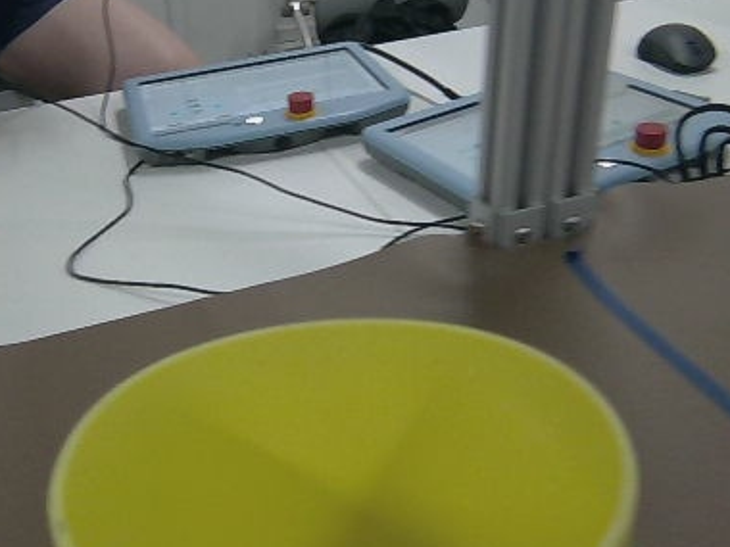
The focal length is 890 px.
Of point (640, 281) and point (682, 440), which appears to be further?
point (640, 281)

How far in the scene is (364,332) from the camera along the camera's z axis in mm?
158

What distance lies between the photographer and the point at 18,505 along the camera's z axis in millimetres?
378

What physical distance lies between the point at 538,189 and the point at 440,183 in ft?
0.56

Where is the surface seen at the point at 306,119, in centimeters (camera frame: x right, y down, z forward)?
(-5.5, -14.6, 83.6)

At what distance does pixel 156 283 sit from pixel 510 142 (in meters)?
0.27

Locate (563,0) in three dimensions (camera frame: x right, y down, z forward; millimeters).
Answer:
(105, -145, 475)

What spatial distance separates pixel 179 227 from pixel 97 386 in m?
0.30

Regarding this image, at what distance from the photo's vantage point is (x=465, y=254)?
1.791 ft

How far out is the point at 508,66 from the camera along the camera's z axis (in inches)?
19.47

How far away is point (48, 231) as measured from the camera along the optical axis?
74.1cm

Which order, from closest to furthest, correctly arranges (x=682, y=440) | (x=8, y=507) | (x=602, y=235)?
(x=8, y=507) < (x=682, y=440) < (x=602, y=235)

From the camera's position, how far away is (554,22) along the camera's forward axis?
48.0 cm

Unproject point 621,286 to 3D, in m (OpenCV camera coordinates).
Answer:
(0.140, 0.007, 0.505)

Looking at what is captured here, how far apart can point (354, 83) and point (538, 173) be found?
1.311 feet

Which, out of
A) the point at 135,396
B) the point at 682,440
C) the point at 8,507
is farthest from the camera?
the point at 682,440

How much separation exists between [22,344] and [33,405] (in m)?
0.08

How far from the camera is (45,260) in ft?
2.26

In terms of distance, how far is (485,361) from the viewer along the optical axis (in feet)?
0.51

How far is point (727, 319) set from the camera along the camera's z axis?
476 mm

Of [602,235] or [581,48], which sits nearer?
[581,48]

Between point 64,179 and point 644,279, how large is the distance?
0.53 m
